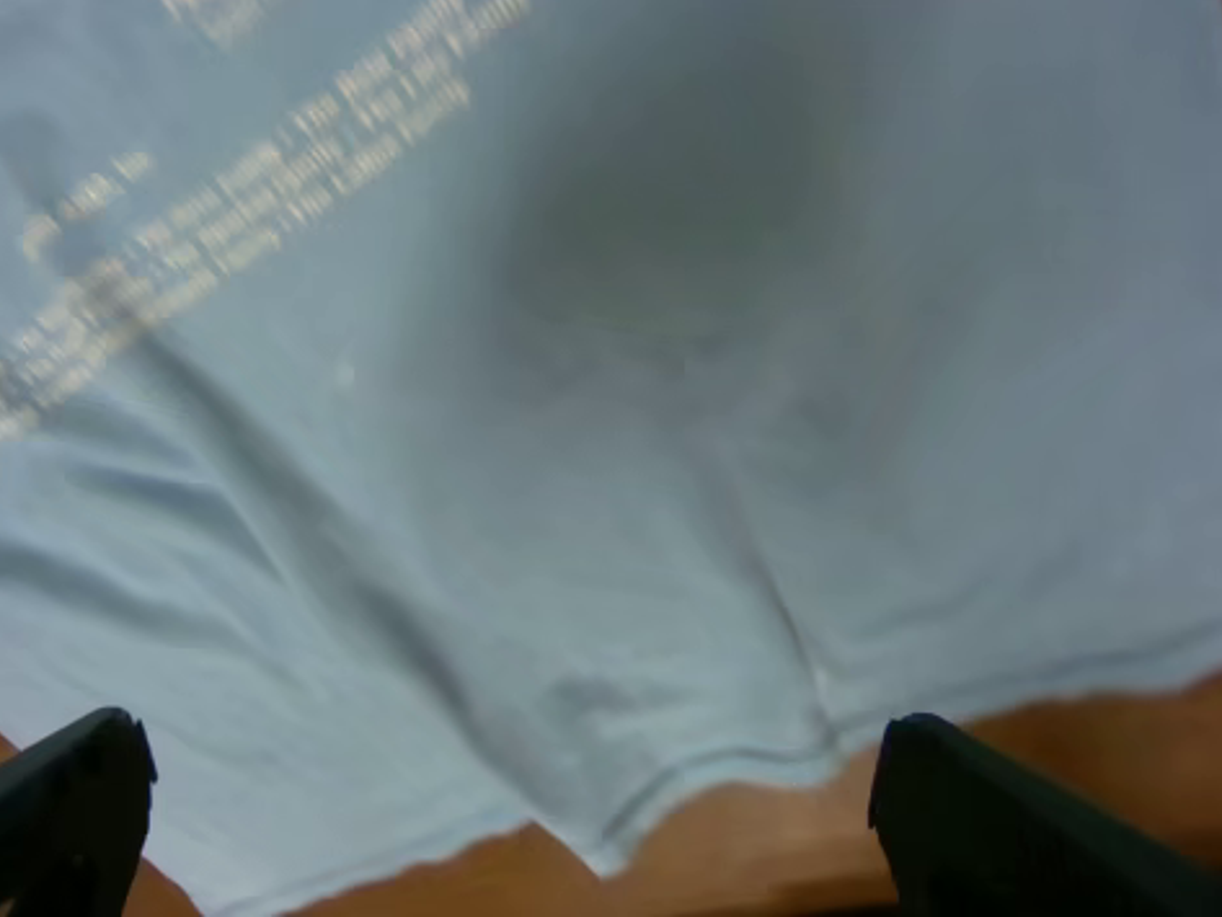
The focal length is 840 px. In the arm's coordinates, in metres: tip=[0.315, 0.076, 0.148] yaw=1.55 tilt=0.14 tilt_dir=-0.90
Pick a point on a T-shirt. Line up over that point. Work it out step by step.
T-shirt: pixel (523, 396)
Spot straight below the gripper: (580, 292)
Error right in the image: about -0.015 m
Error up in the image: about -0.033 m
Image right, in the arm's axes = (cos(yaw), sin(yaw)) = (cos(1.55), sin(1.55)) = (0.021, 1.000)
Image up, in the arm's axes = (-sin(yaw), cos(yaw)) = (-1.000, 0.021)
Move = error right * image right + error up * image up = -0.015 * (0.021, 1.000) + (-0.033) * (-1.000, 0.021) = (0.033, -0.016) m
Goal = tip + move = (0.315, 0.076) + (0.033, -0.016) = (0.348, 0.060) m
Distance to move = sqrt(0.033^2 + (-0.016)^2) = 0.037 m
Lined up before moving (within 0.02 m)? 0.037 >= 0.02, so no
